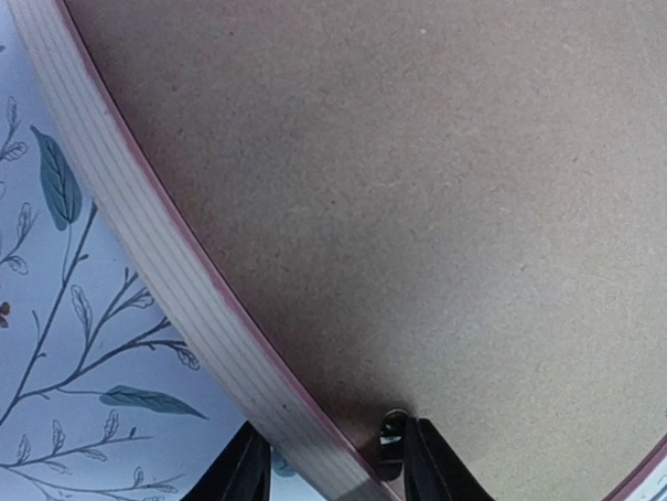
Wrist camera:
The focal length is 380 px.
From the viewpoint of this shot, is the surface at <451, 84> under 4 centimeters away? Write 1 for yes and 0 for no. 0
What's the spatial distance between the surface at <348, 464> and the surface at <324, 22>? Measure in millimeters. The distance is about 112 millimeters.
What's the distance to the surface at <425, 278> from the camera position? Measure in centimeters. Depth: 9.4 centimeters.
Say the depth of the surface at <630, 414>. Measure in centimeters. 11.1 centimeters or so.
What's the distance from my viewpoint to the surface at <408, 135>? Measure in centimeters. It's roughly 8.9 centimeters from the lens.
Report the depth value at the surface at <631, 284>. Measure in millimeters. 103 millimeters, roughly.
